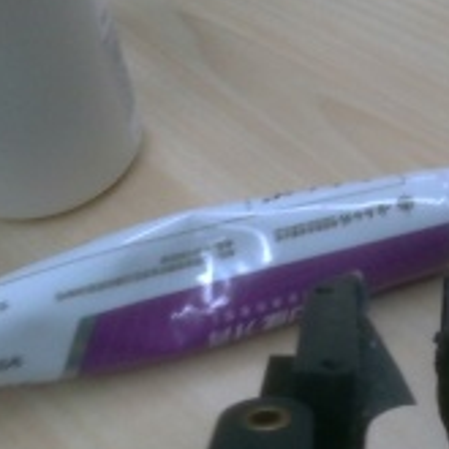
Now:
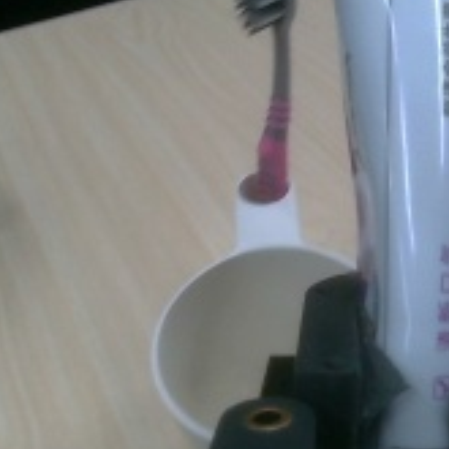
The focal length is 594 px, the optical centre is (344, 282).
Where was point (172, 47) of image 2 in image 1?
out of view
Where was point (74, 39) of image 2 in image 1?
out of view
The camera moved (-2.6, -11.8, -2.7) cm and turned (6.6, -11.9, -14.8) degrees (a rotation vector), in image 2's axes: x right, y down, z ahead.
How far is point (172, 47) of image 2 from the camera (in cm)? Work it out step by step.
Same point in image 1: out of view, so can't triangulate
Depth ≈ 47.8 cm
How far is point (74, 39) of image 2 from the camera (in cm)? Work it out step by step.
Same point in image 1: out of view, so can't triangulate
Depth ≈ 48.7 cm
